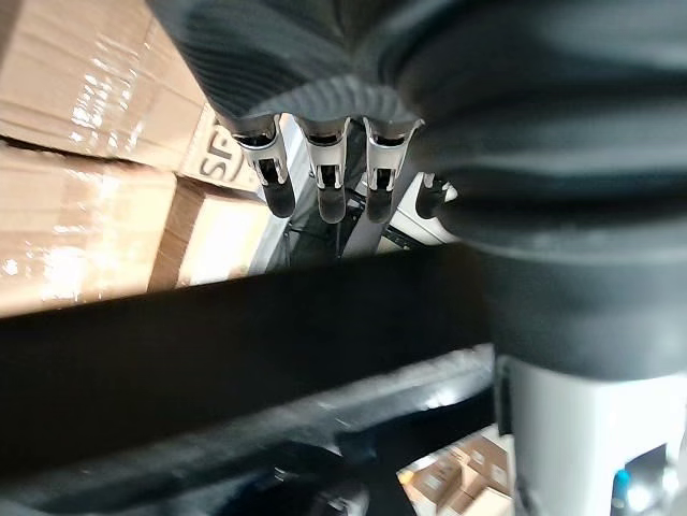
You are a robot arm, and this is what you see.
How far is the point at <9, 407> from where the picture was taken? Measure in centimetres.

9.1 cm

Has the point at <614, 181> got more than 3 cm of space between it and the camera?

Yes

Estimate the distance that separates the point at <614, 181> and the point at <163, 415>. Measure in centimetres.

12.7 cm

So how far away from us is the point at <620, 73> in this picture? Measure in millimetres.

45 mm

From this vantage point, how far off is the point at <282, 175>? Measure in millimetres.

153 mm

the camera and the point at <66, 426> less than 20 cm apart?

Yes

